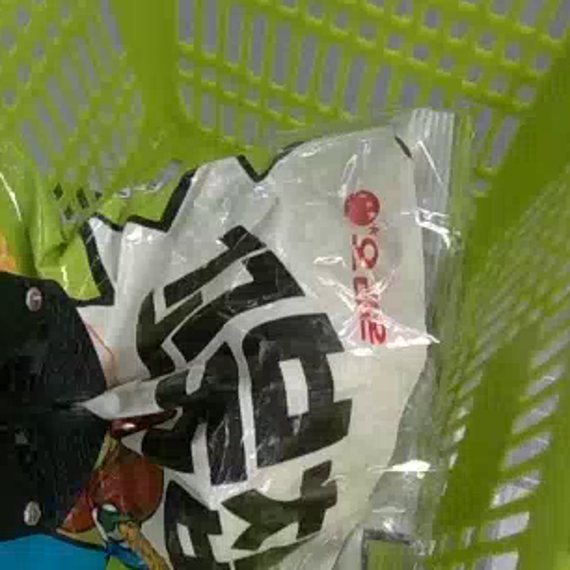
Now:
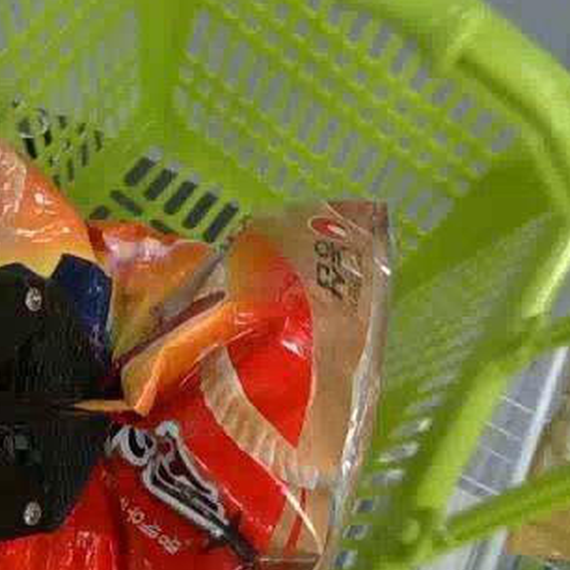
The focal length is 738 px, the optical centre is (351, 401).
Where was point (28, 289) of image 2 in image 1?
on the gripper
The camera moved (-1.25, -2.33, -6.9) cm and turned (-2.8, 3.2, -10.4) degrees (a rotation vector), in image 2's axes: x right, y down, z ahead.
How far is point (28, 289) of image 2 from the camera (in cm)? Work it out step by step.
Match in image 1: it moves with the camera, so can't triangulate
Estimated depth ≈ 14.0 cm
